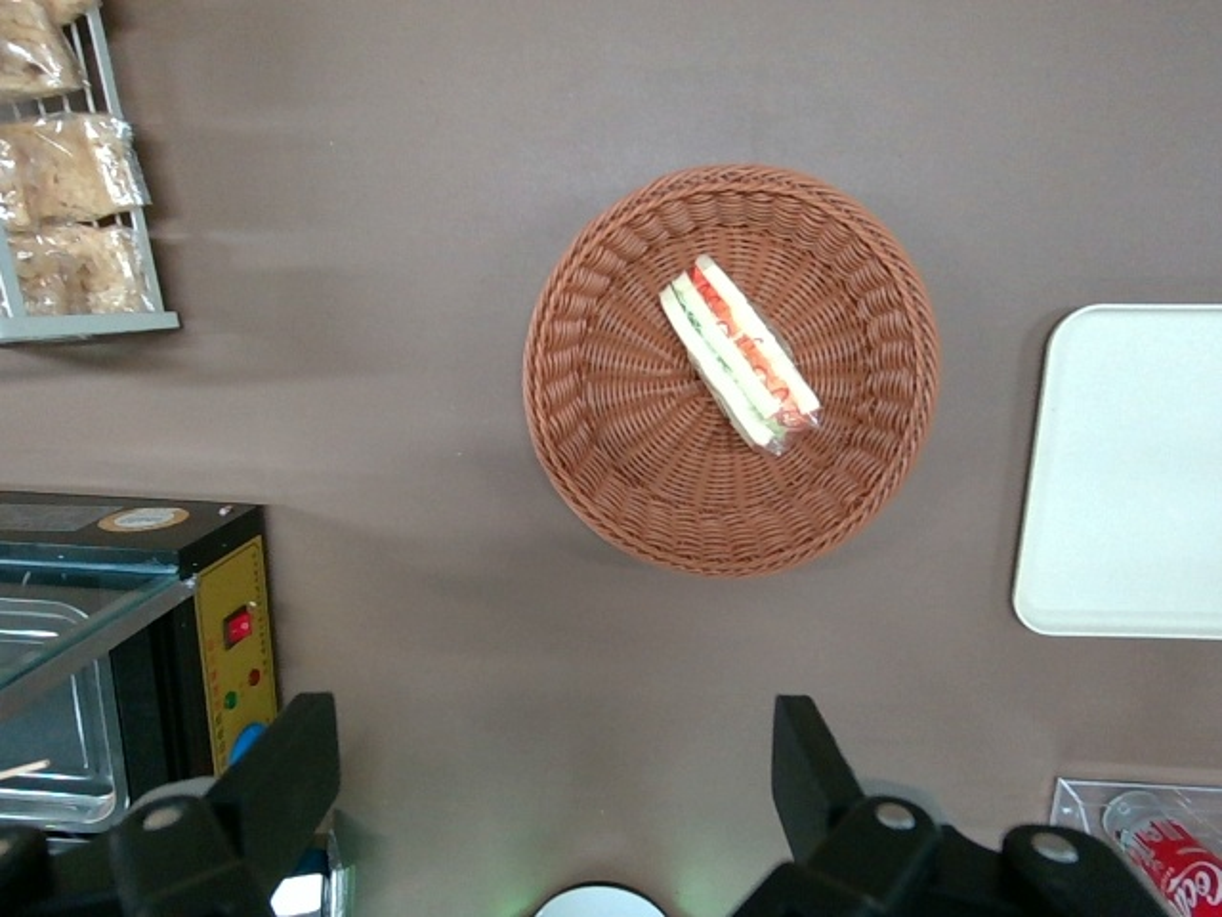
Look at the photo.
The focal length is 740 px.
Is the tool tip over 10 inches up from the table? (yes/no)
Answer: yes
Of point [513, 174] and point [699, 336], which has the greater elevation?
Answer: point [699, 336]
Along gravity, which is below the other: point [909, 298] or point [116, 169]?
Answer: point [116, 169]
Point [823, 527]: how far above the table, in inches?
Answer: 1.8
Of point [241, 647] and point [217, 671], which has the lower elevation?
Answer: point [241, 647]
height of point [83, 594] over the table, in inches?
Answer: 4.9
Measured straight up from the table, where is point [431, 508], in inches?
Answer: 0.0
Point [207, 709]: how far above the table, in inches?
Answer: 4.4
